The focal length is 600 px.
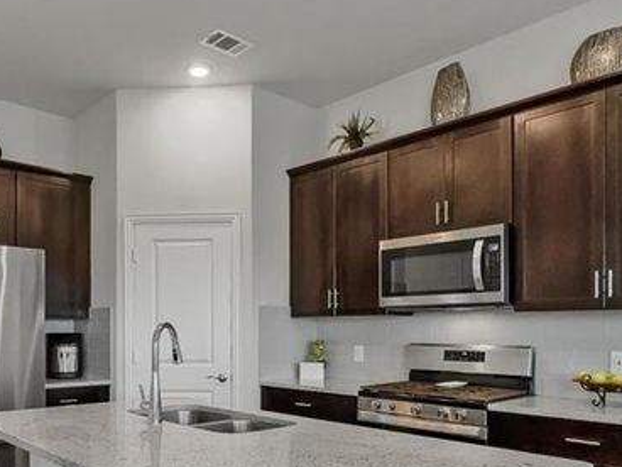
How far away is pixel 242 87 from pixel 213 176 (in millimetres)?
652

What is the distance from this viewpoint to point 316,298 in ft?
13.8

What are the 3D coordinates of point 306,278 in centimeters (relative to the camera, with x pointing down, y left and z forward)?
(33, 6, 431)

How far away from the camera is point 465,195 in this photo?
3572 millimetres

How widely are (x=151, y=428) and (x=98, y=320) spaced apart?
2538mm

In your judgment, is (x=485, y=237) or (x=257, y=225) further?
(x=257, y=225)

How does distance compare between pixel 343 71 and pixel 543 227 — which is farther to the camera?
pixel 343 71

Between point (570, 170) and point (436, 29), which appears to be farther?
point (436, 29)

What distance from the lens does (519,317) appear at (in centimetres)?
361

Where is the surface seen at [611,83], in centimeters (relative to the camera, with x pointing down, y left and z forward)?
(-64, -132, 315)

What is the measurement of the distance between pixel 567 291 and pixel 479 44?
5.44 ft

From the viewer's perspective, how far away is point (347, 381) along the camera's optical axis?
4.29m

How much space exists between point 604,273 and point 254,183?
7.20 feet

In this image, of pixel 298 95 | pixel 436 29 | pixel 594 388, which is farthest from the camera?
pixel 298 95

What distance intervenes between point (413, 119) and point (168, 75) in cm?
165

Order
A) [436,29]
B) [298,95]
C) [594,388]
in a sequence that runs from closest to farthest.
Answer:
[594,388]
[436,29]
[298,95]

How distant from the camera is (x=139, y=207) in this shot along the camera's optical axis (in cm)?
413

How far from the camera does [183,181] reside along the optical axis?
4207mm

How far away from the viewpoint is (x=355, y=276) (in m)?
4.02

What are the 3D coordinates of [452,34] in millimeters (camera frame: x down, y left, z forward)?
(-1112, -766, 3888)

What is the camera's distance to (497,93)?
12.9ft

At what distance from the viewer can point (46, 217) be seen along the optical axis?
13.6ft

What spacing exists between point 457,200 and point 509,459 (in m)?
2.12
